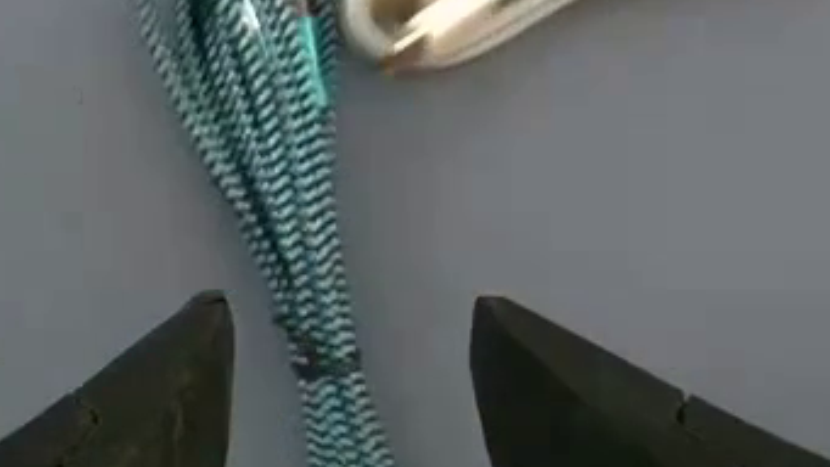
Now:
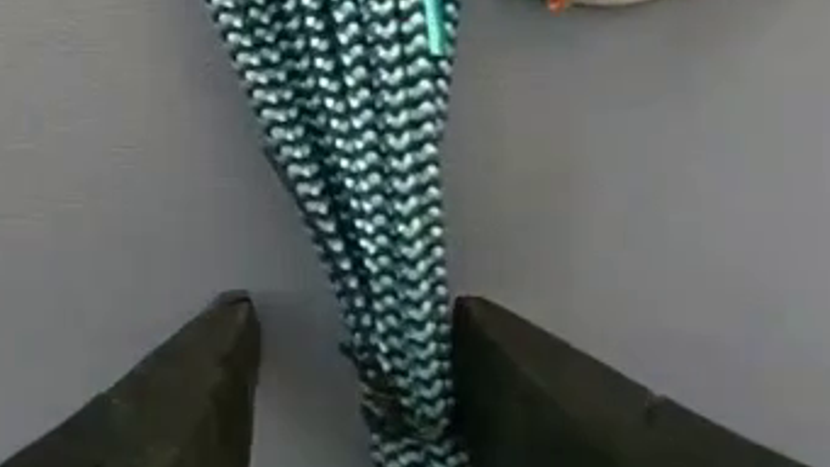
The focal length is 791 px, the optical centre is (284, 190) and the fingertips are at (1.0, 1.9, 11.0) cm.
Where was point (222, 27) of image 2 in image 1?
[175, 97]
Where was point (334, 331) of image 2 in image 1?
[267, 306]
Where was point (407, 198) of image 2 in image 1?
[311, 206]
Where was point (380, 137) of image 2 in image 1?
[290, 165]
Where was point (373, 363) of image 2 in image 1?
[296, 326]
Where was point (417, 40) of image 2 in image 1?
[310, 97]
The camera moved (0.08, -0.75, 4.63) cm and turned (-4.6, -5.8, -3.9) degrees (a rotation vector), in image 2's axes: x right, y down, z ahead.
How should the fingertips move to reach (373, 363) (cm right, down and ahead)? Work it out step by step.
Same point in image 1: (296, 326)
Lens distortion: small
Corrected for the turn = (296, 326) rotated by (4.6, 5.8, 3.9) degrees = (369, 265)
Shift in y = 265 - 363 = -98 px
Pixels from centre = 265 - 190 = 75 px
Depth = (focal length * move down - pixels from centre * move ahead) / shift = (791 * (-0.75) - 75 * 4.63) / (-98) = (-593.25 - 347.25) / (-98) = -940.5 / (-98) = 9.6 cm
Right of the camera = (x - centre x) * depth / focal length = (373 - 284) * 9.6 / 791 = 1.1 cm
Down from the camera = (y - centre y) * depth / focal length = (363 - 190) * 9.6 / 791 = 2.1 cm
From the fingertips = (right, down, depth) - fingertips = (1.1, 2.1, 9.6) - (1.0, 1.9, 11.0) = (0.1, 0.2, -1.4) cm
If I closed now, would that point be between the fingertips? yes
